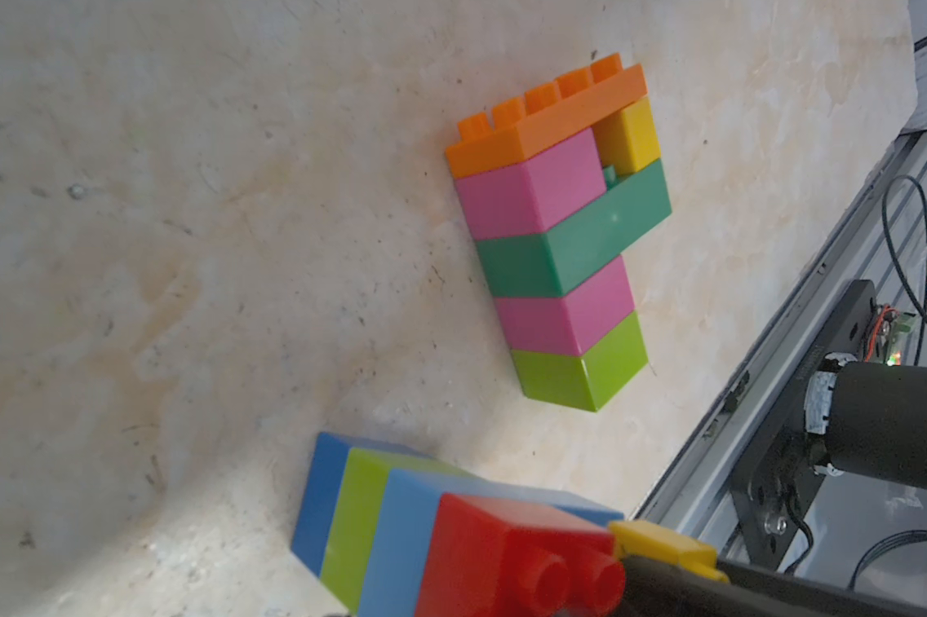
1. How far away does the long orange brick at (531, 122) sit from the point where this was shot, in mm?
~142mm
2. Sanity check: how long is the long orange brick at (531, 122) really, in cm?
~6.5cm
